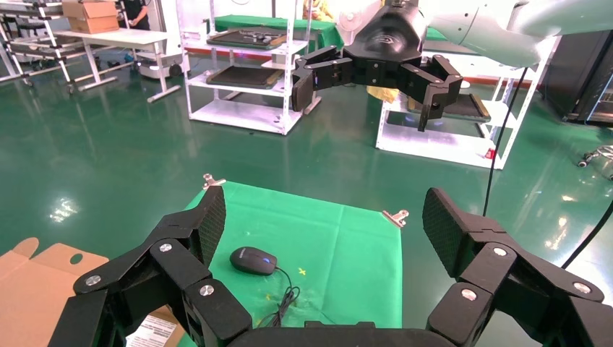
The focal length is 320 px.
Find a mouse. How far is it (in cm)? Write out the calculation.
Position in the image: (251, 260)
Edges: (231, 256), (275, 265)
Size in the image = √((275 − 231)² + (265 − 256)²) = 45 px
Physical size ≈ 10.0 cm
Depth = focal length × physical size / size in the image = 320 × 10.0 / 45 = 71.1 cm
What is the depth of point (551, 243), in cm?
138.2
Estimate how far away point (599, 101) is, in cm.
252.1
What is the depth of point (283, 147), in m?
2.129
